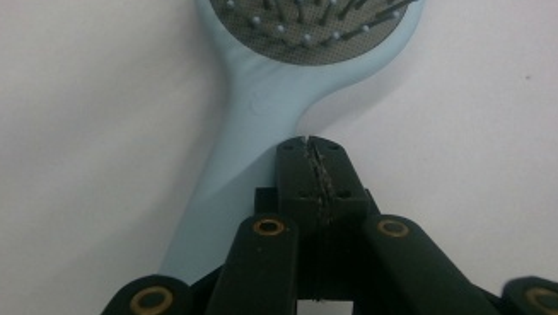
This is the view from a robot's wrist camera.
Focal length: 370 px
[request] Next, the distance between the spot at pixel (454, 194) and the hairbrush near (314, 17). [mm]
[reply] 75 mm
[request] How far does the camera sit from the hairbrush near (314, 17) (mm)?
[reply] 91 mm
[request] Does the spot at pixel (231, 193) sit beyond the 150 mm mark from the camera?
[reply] no
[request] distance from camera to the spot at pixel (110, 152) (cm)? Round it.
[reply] 12 cm
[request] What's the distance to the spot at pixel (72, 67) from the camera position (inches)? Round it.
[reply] 5 in
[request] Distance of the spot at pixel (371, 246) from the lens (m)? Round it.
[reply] 0.07 m
